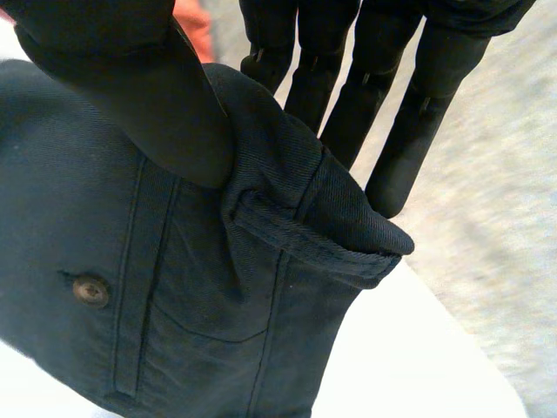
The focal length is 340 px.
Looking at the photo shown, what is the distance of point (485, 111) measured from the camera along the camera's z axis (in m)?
0.612

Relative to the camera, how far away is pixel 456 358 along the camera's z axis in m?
0.633

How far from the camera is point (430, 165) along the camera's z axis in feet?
2.270

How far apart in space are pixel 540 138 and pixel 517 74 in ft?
0.381

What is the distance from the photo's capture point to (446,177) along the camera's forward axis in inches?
26.81

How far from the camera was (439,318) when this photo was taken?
67.8 centimetres

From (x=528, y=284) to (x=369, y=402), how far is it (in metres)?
0.432

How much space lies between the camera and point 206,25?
0.664m

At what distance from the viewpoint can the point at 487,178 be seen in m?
0.638

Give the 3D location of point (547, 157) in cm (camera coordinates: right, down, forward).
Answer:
(46.4, -8.3, 57.9)

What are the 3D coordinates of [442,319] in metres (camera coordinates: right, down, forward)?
(0.335, 0.227, 0.683)

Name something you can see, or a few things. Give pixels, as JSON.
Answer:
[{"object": "dark navy garment", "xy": [175, 288]}, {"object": "small brown button", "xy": [91, 290]}]

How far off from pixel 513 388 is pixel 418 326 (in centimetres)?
30.7

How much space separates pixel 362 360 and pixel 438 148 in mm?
436

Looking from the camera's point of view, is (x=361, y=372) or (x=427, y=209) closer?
(x=361, y=372)

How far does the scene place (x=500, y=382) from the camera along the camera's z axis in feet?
2.262

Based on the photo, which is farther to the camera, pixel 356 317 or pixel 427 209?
pixel 427 209
